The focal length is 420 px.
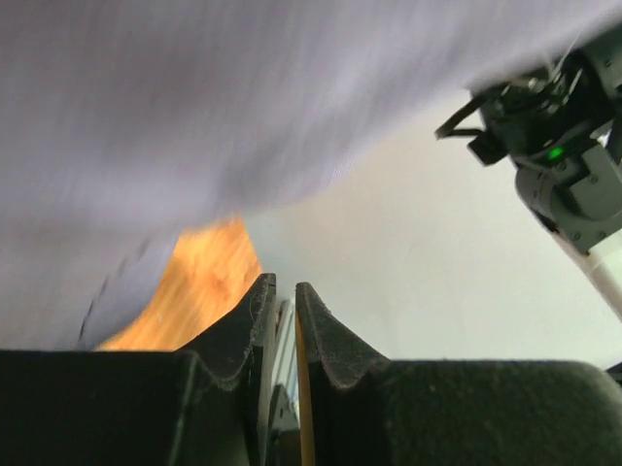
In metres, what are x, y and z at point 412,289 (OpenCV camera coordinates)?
(0.173, 0.097, 0.728)

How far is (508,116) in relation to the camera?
29.3 cm

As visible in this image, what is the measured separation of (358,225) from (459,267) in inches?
7.17

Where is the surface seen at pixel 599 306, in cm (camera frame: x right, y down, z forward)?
(47.1, 12.0, 70.7)

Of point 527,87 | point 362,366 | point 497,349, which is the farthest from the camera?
point 497,349

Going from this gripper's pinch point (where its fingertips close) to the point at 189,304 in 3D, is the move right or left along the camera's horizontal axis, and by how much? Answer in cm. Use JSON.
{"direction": "left", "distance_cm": 10.4}

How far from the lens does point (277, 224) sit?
2.305 ft

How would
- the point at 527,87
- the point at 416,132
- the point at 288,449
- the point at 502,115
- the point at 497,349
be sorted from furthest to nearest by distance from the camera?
the point at 497,349 > the point at 416,132 > the point at 288,449 > the point at 502,115 > the point at 527,87

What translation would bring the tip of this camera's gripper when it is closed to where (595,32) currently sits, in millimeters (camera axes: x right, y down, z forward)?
(194, -151, 133)

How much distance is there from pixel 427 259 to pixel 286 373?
300 mm

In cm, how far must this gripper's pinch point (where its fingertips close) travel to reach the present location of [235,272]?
37.8

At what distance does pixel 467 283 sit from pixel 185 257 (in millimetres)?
501

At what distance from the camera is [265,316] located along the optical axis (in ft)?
0.362

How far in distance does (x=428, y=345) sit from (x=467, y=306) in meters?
0.101

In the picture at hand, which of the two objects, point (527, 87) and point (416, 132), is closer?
point (527, 87)

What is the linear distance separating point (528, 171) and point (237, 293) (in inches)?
13.06

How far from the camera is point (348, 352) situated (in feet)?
0.274

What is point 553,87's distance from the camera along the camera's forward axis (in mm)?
277

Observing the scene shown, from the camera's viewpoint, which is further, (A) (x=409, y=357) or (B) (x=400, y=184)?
(A) (x=409, y=357)

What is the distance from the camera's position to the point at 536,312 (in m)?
0.721

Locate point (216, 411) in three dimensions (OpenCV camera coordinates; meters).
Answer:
(-0.011, 0.020, 0.047)

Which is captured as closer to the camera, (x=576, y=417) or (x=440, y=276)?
(x=576, y=417)

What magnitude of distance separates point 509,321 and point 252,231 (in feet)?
1.529

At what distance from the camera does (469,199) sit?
67.1 cm

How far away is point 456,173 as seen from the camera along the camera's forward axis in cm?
66.1

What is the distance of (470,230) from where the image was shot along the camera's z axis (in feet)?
2.250

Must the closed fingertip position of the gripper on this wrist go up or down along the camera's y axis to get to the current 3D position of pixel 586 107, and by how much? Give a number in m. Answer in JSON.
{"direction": "up", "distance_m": 0.107}
